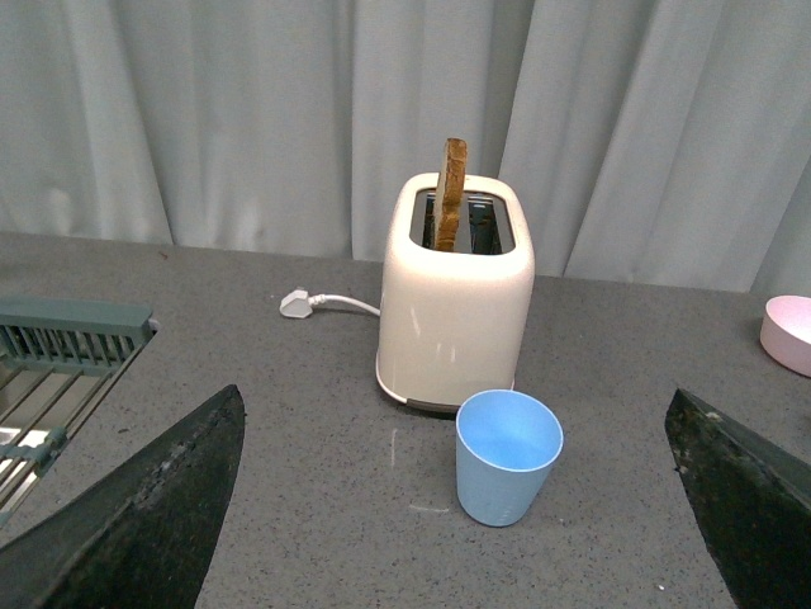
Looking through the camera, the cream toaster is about 408 millimeters away.
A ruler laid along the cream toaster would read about 242 millimeters.
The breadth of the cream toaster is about 124 millimeters.
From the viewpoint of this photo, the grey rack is 595 millimeters away.
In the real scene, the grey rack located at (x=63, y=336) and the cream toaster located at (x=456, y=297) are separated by 486 millimeters, point to point.
